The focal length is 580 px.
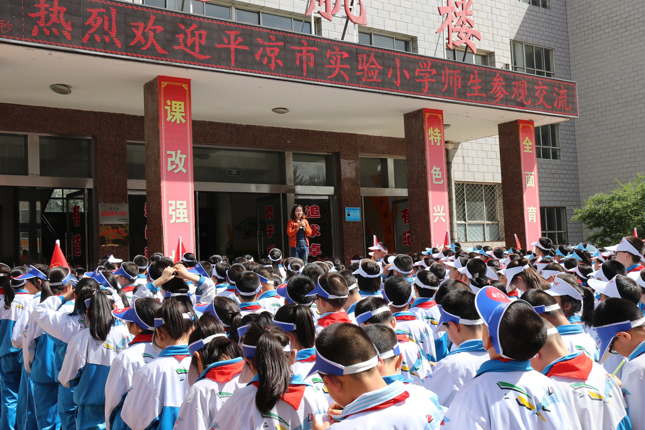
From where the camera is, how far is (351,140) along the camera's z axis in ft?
51.1

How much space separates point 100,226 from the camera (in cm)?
1198

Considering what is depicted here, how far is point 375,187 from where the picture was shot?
16.3 metres

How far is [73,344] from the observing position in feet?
14.0

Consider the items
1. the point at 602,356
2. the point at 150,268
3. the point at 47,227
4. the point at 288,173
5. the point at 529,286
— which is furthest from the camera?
the point at 288,173

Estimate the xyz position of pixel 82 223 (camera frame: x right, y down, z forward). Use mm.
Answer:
(-5079, 182, 12331)

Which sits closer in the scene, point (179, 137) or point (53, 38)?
point (53, 38)

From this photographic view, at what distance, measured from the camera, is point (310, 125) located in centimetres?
1459

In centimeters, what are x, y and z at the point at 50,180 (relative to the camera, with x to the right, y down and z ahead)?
(-552, -70, 1178)

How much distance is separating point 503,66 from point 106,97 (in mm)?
11918

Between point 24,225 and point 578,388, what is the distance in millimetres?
12134

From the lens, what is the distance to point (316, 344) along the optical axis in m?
2.12

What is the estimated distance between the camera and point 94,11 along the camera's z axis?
863cm

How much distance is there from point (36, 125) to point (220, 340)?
10.4 meters

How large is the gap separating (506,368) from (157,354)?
2246 millimetres

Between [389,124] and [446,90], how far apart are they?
249 cm

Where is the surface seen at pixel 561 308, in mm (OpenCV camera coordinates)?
(1509, 591, 3700)

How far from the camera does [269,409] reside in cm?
247

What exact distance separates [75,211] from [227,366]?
1065 centimetres

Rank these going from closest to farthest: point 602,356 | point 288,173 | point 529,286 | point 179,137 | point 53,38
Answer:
point 602,356 → point 529,286 → point 53,38 → point 179,137 → point 288,173

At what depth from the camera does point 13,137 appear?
11.6 metres

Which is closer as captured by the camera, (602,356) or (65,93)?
(602,356)

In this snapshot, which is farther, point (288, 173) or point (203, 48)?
point (288, 173)
